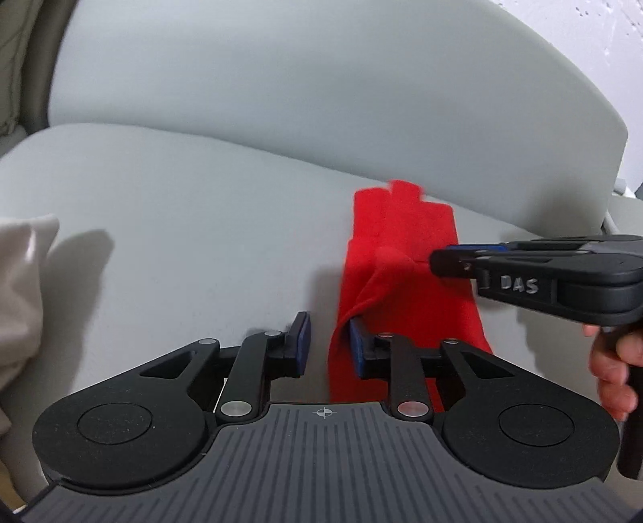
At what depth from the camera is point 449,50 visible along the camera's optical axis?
0.247 metres

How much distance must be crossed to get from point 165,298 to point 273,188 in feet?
0.415

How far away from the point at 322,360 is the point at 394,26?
31.0 cm

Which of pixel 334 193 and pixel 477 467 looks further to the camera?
pixel 334 193

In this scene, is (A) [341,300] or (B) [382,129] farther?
(B) [382,129]

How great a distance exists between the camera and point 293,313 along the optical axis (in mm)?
164

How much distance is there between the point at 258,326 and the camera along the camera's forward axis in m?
0.152

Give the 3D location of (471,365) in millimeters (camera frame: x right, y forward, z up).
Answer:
(46, 83, -35)

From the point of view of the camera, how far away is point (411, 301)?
173mm

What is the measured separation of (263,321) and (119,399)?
0.103 m

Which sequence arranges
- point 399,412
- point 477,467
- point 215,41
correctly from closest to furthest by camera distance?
point 477,467
point 399,412
point 215,41

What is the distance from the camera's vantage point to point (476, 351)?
0.289 feet

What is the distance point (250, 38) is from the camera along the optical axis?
0.236m

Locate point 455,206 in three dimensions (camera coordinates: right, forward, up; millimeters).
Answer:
(142, 307, 54)

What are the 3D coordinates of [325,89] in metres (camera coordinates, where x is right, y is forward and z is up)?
(-0.002, 0.267, 0.164)

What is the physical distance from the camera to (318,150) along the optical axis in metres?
0.296

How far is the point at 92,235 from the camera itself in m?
0.153

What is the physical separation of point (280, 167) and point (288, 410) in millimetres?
232

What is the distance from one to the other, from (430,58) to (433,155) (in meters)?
0.109

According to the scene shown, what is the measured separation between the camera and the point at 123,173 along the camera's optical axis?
0.652ft

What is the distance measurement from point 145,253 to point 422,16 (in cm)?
33.5

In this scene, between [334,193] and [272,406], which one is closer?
[272,406]

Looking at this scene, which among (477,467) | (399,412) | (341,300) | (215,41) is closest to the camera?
(477,467)
